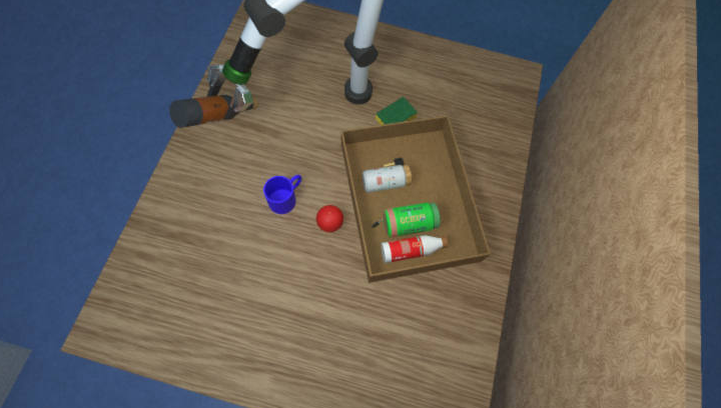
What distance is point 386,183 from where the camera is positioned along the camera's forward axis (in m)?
1.206

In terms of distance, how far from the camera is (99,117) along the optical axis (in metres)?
2.183

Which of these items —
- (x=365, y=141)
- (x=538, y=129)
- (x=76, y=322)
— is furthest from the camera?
(x=538, y=129)

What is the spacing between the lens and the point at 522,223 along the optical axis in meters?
1.443

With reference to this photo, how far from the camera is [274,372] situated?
1080 millimetres

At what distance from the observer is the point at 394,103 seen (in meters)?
1.324

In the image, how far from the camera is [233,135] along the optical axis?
1298 millimetres

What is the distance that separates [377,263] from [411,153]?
1.091 ft

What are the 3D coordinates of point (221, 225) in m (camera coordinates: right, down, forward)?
(-0.356, 0.055, 1.202)

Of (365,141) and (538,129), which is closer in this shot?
(365,141)

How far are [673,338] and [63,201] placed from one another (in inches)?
87.31

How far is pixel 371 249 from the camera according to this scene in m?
1.192

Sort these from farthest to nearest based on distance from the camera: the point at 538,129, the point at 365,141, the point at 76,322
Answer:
1. the point at 538,129
2. the point at 365,141
3. the point at 76,322

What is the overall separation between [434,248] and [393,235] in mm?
108

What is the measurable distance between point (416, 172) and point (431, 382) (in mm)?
539

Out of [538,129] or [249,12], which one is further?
[538,129]

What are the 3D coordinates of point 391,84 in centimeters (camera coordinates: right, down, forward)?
(9.3, -36.1, 138.3)

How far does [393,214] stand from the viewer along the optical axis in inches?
45.35

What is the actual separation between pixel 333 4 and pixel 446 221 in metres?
1.745

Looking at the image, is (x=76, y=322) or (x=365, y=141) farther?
(x=365, y=141)

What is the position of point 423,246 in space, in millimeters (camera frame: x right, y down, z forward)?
(156, 106, 1148)

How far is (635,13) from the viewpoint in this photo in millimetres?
1015

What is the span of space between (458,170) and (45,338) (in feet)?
5.572
